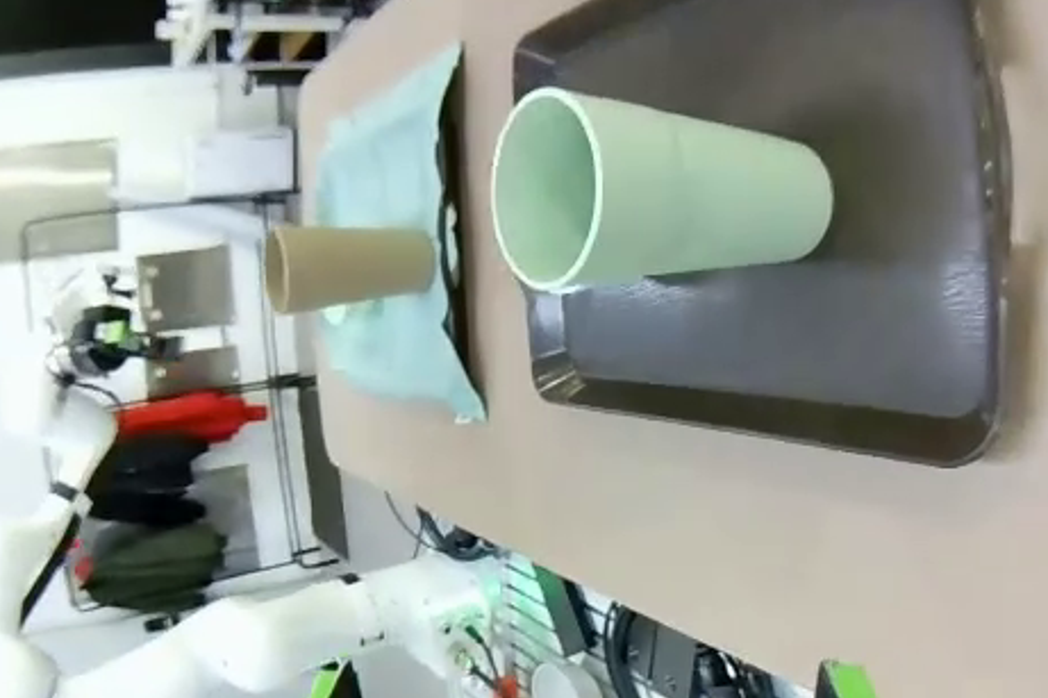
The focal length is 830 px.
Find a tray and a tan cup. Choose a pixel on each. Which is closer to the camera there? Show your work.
Tray: pixel (821, 30), depth ≈ 38.1 cm
Tan cup: pixel (317, 264), depth ≈ 71.4 cm
Depths: 38.1 < 71.4
Closer to the camera: tray
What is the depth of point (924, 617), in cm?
40.7
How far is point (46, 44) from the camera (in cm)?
276.6
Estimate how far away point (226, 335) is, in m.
3.651
